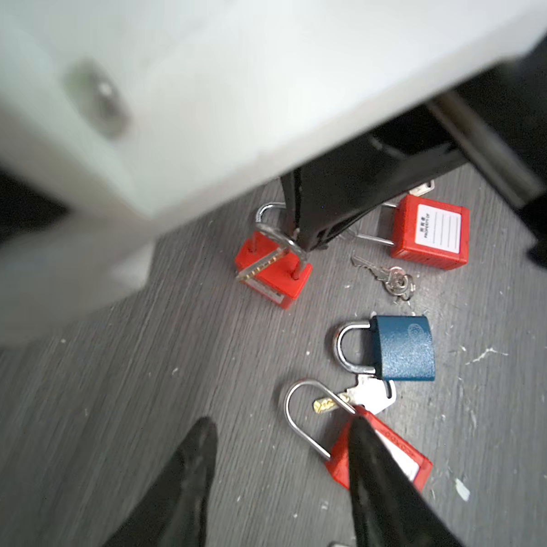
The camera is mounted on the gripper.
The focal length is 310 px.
Operator: Quick check: is the hand left or right of the red lock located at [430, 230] in the frame?
Robot: left
Operator: What is the camera-frame offset (left/right, up/down, forward/back) of the red padlock located at [415, 464] relative to the red lock located at [430, 230]?
Robot: left 1.0 in, down 4.9 in and back 1.4 in
Operator: Straight-line from the fingertips, is the blue padlock located at [402, 348] at most 4 in away?
Robot: no
